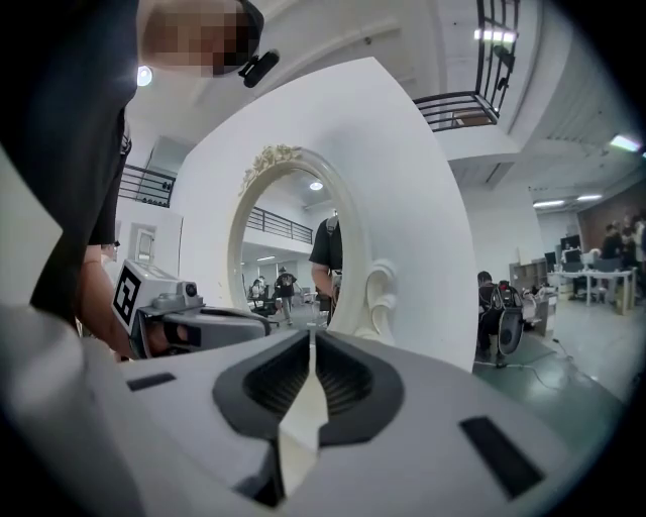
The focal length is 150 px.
Depth ordering question: the surface at [270, 174] in front of the surface at [416, 208] relative to the camera? Yes or no? -> no
Tell me whether the surface at [355, 182] is closer to the camera than the surface at [443, 208]. Yes or no? -> no
Can you estimate how far the surface at [443, 208] is from the surface at [270, 174]? A rough figure will do. -> A string stretched from the surface at [270, 174] to the surface at [443, 208] would measure 519 mm.
is the camera less than 100 mm away from the surface at [456, 228]
Yes or no? -> no
Between the surface at [355, 182] and the surface at [361, 248], how far is it? A rough figure will do. -> The surface at [361, 248] and the surface at [355, 182] are 154 mm apart.
I wonder if the surface at [361, 248] is further away from the camera than the surface at [203, 324]. Yes or no? -> yes
Between the surface at [456, 228] and the surface at [416, 208], how far is it? A rough figure will do. -> In the real scene, the surface at [416, 208] and the surface at [456, 228] are separated by 88 mm, point to point.
